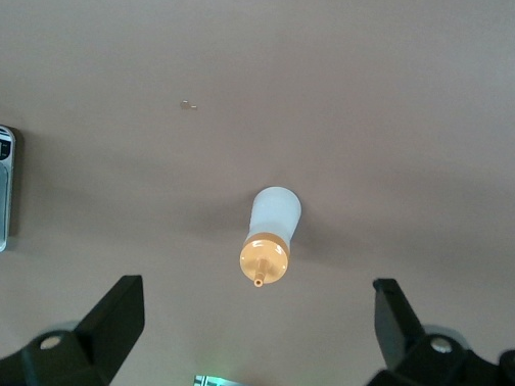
(1) How distant is the sauce bottle at pixel [269, 238] from the gripper fingertips (centimetres)? Leave out the unit.
Solution: 27.4
